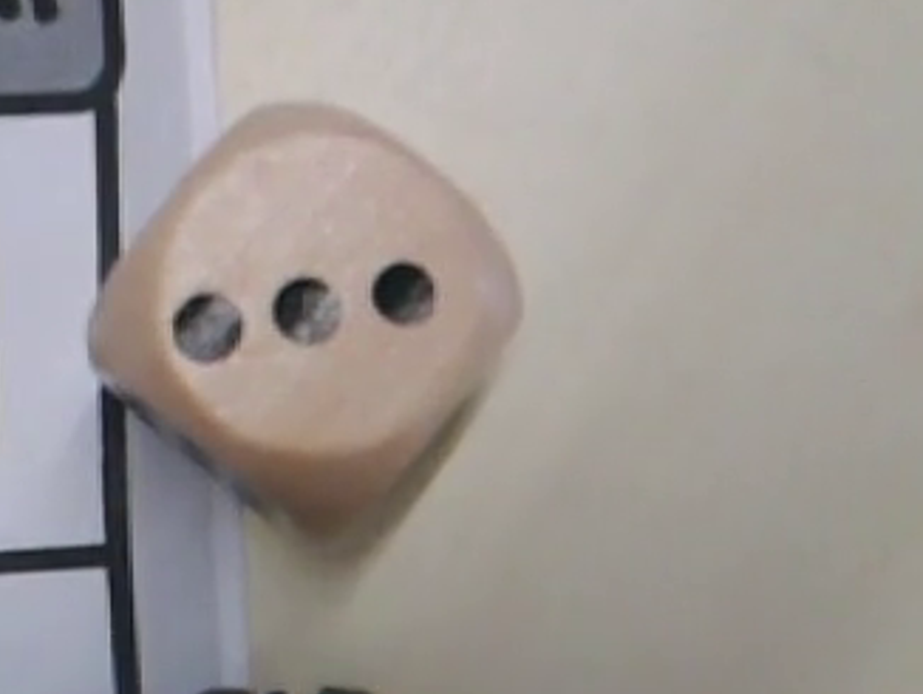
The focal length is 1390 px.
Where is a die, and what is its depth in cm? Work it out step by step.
Pixel: (307, 315)
Opposite edges: (199, 452), (428, 164)
Span in the image = √((428 - 199)² + (452 - 164)²) = 368 px
Physical span ≈ 2.9 cm
Depth = focal length × physical span / span in the image = 1390 × 2.9 / 368 = 11.0 cm
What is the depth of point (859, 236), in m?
0.139
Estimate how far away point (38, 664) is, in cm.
13.2
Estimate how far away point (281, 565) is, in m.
0.134
